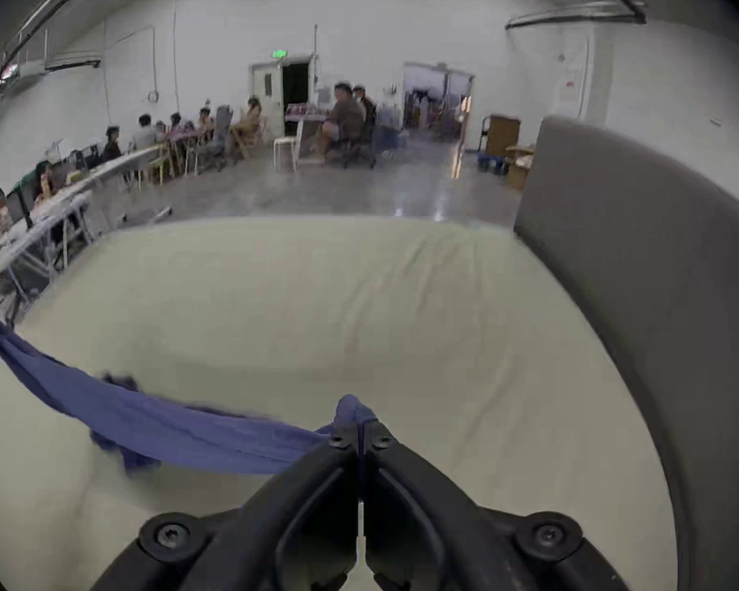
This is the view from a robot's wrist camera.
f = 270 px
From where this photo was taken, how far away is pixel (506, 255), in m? 0.818 m
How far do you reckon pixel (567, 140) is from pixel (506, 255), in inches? 17.6 in
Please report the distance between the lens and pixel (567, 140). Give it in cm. 61.3 cm
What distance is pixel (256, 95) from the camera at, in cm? 479.1 cm
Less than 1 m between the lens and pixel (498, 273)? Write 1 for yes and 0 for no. 1
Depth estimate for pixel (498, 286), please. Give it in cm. 67.4 cm
